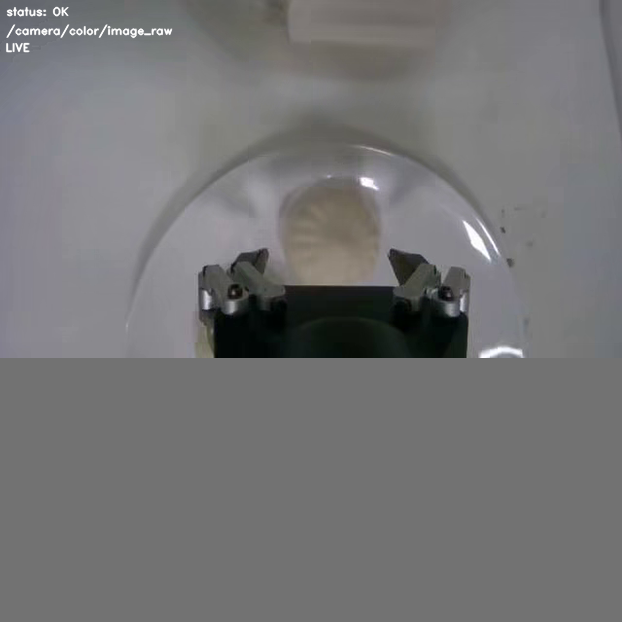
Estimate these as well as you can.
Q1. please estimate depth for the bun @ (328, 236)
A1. 10.3 inches

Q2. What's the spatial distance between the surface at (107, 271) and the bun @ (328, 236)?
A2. 6.8 inches

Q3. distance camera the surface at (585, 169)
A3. 12.0 inches

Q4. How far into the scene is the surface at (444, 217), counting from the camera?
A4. 10.8 inches

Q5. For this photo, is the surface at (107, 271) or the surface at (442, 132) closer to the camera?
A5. the surface at (107, 271)

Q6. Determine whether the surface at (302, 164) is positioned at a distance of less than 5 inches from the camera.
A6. nope

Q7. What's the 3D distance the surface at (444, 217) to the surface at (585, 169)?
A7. 6.3 inches

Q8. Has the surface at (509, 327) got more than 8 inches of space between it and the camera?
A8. yep

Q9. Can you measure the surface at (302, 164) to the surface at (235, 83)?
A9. 3.7 inches

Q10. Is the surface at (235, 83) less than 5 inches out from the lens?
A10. nope

